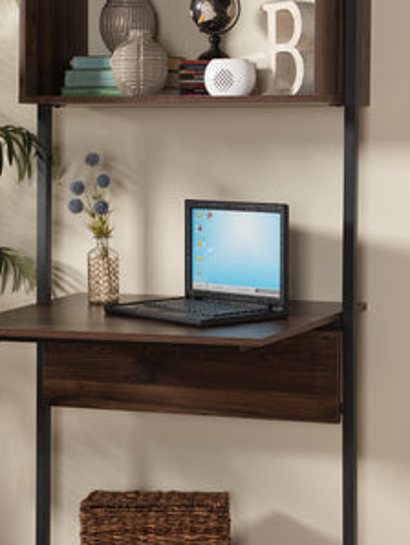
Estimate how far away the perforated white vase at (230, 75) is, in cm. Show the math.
Edges: (203, 77), (256, 77)
Physical size ≈ 12.3 cm
Size in pixels = 256 - 203 = 53 px
Focal length ≈ 1510 px
Depth = focal length · physical size / size in pixels = 1510 · 12.3 / 53 = 350.4 cm
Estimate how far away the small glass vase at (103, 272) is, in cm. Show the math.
Edges: (102, 239), (103, 305)
Physical size ≈ 16.2 cm
Size in pixels = √((103 - 102)² + (305 - 239)²) = 66 px
Depth = focal length · physical size / size in pixels = 1510 · 16.2 / 66 = 370.6 cm
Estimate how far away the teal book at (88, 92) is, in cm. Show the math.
Edges: (62, 92), (119, 92)
Physical size ≈ 13.9 cm
Size in pixels = 119 - 62 = 57 px
Depth = focal length · physical size / size in pixels = 1510 · 13.9 / 57 = 368.2 cm
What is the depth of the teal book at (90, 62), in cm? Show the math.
Edges: (69, 64), (110, 62)
Physical size ≈ 10.1 cm
Size in pixels = √((110 - 69)² + (64 - 62)²) = 41 px
Depth = focal length · physical size / size in pixels = 1510 · 10.1 / 41 = 372.0 cm
